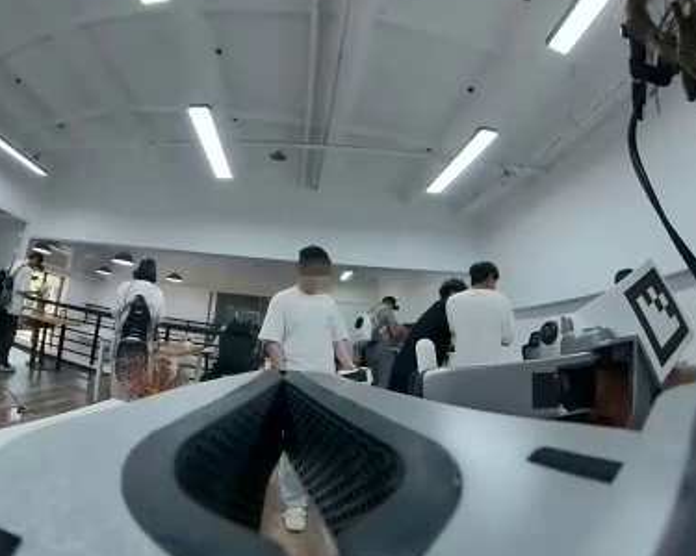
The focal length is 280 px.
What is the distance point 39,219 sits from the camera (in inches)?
123.28

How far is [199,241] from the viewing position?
3.843 meters

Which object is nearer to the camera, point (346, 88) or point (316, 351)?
point (316, 351)

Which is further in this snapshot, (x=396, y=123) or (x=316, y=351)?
(x=396, y=123)

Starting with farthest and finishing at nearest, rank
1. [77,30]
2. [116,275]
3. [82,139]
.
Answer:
[116,275] > [82,139] > [77,30]

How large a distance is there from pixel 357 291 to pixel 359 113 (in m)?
3.038

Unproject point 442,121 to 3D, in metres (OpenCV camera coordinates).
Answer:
(1.210, -1.816, 3.068)

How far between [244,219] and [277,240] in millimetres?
629

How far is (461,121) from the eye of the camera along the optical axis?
303.5cm

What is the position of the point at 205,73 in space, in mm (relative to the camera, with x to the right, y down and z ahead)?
(-1451, -2213, 2240)

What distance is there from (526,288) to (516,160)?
1776mm

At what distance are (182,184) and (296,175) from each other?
192.6 cm

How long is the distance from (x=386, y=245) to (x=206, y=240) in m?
2.824

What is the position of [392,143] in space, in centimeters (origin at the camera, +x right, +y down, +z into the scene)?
(64.6, -174.5, 349.0)

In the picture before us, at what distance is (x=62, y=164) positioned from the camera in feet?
10.689

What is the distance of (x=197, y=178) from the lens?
12.970 ft

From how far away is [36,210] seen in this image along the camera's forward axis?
120.23 inches

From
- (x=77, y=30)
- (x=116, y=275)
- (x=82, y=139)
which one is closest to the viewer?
(x=77, y=30)

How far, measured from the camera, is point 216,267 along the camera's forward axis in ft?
15.740

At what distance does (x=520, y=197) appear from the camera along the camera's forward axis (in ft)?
12.969

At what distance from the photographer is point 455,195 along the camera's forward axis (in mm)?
4646

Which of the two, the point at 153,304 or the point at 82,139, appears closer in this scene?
the point at 153,304

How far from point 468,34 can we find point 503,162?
2121 mm
